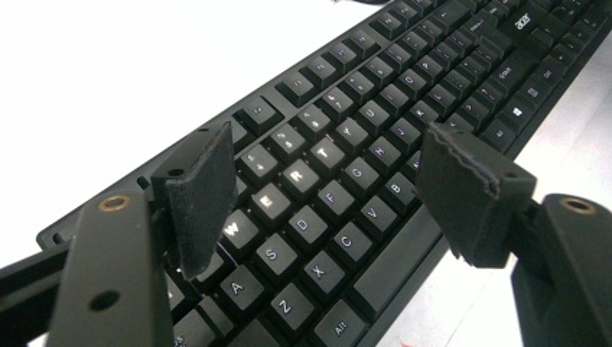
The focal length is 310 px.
From the viewpoint of this photo, pixel (165, 139) is 6.7 inches away.
Comparing pixel (596, 187) and pixel (18, 149), the more distant object is pixel (596, 187).
Going straight from pixel (523, 219) to pixel (18, 149) covers 8.4 inches.
From the lens, pixel (523, 219) is about 2.9 inches away.
Depth comparison of pixel (455, 208) and pixel (114, 68): the farther is pixel (114, 68).
Relative to the camera, pixel (394, 200) sits at a depth of 5.9 inches.
Pixel (114, 68) and pixel (455, 208) are 7.9 inches apart.
